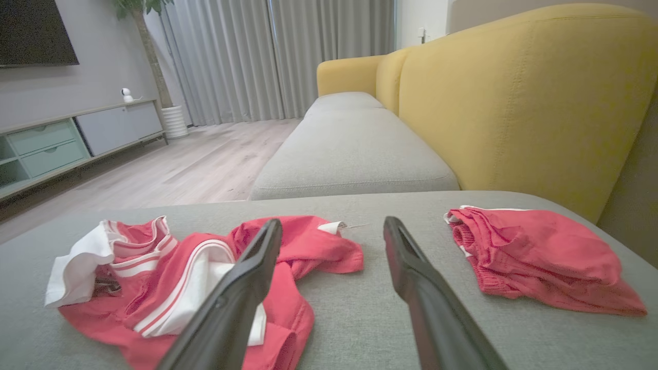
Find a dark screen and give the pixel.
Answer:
[36, 31]

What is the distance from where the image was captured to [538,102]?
46.0cm

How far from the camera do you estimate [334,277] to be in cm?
27.7

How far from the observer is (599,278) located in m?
0.206

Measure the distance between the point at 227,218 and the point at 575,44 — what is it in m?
0.671

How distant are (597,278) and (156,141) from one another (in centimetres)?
374.5

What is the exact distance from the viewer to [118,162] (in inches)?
92.33

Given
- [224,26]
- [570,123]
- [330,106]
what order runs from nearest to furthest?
[570,123] < [330,106] < [224,26]

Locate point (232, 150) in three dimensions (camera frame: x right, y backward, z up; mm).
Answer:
(-902, -2351, 512)

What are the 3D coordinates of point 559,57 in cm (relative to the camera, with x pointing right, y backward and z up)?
(40.6, -42.6, 26.2)

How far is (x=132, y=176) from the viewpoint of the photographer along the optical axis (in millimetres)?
1931

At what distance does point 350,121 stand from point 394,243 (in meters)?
1.127

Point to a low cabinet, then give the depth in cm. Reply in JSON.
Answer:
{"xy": [77, 134], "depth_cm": 183.5}

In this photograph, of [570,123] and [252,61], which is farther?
[252,61]

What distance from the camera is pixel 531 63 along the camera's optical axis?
445 millimetres

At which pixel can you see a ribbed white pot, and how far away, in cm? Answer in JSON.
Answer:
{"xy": [175, 121], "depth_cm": 302.8}

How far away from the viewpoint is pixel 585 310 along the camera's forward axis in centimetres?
22.2

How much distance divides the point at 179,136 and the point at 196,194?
209.6 cm

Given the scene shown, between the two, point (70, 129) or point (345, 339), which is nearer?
point (345, 339)

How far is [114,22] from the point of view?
248.0 cm
